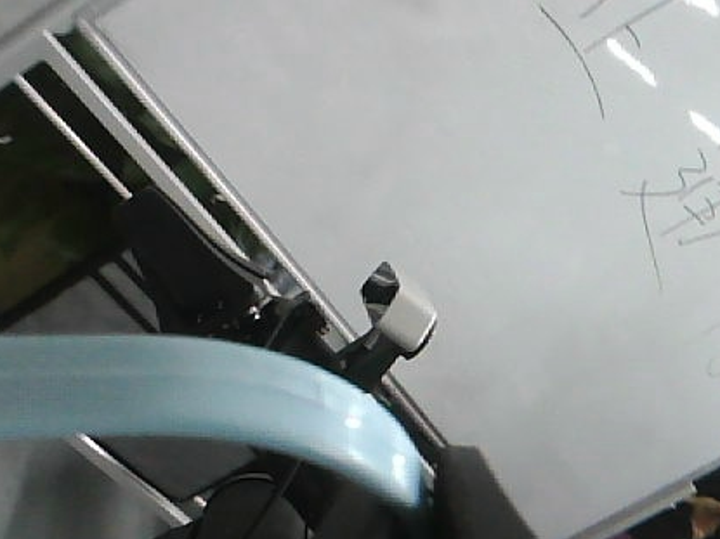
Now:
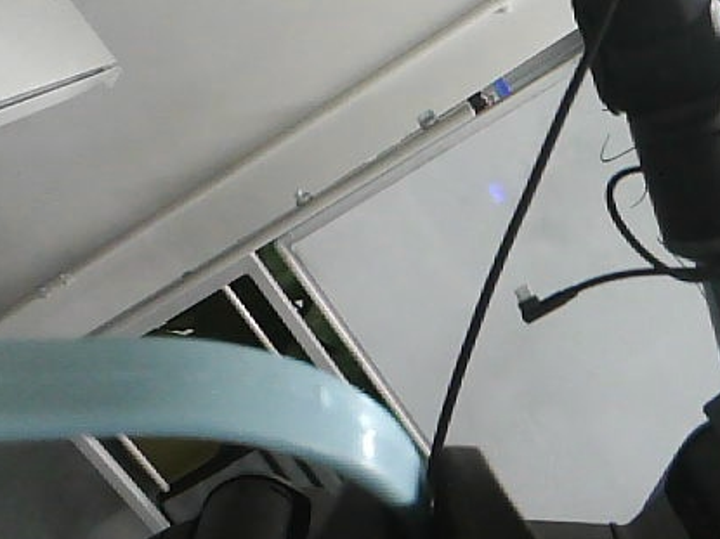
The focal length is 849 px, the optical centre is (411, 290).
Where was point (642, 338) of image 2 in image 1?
[521, 128]
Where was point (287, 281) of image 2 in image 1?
[98, 69]
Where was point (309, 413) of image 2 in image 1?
moved
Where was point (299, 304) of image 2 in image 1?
[117, 97]
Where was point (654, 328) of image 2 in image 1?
[535, 116]
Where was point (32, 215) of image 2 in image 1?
out of view
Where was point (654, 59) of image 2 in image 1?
moved
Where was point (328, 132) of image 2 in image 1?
out of view
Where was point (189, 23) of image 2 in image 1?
out of view
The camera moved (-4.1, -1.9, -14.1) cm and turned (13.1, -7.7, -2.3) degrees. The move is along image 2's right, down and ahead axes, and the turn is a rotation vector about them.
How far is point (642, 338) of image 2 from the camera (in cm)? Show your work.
In image 1: (521, 128)
Lens distortion: small
Without the rotation = (521, 128) rotated by (-13.1, 7.7, 2.3) degrees = (640, 329)
Shift in y = 329 - 338 = -9 px, too small to triangulate
Estimated depth ~ 120.7 cm
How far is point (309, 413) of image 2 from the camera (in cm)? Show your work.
In image 1: it moved, so can't triangulate
Estimated depth ~ 8.7 cm
